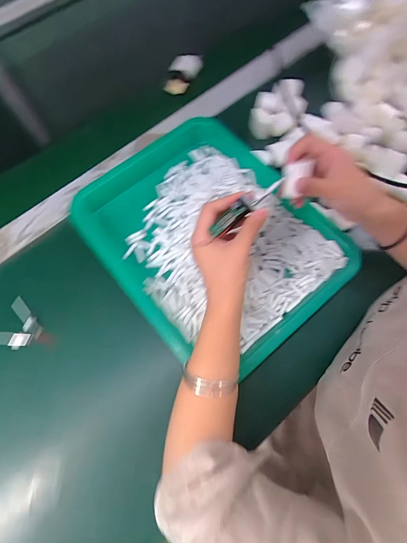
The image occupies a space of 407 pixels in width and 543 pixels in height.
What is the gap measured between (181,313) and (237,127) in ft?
1.03

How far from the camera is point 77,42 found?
2.640ft

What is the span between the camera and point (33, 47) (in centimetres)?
84.2

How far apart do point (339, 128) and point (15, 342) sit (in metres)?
0.56

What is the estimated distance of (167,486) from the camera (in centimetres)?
25.9

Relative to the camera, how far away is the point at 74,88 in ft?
3.38

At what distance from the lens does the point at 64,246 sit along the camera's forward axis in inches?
26.42

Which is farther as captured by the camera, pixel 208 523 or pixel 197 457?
pixel 197 457

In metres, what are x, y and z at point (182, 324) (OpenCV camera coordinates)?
(-0.026, 0.067, 0.366)

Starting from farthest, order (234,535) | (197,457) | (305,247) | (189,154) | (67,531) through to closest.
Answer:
(67,531), (189,154), (305,247), (197,457), (234,535)

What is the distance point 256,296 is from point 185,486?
209 millimetres

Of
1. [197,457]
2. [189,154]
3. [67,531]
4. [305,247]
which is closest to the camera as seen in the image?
[197,457]

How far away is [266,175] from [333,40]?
0.888ft

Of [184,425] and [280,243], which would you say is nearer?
[184,425]

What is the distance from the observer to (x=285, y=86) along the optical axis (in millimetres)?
489

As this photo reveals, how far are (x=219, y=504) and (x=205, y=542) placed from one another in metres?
0.03

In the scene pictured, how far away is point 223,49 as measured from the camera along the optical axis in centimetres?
100.6

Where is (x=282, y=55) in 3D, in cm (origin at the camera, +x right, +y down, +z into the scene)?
(15.4, -42.2, 56.8)

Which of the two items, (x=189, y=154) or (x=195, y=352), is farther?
(x=189, y=154)

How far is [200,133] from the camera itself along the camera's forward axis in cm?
45.8

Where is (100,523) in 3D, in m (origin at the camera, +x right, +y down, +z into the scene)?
(-0.467, 1.143, 1.319)

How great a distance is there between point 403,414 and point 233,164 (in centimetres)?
37.0

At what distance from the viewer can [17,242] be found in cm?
41.6
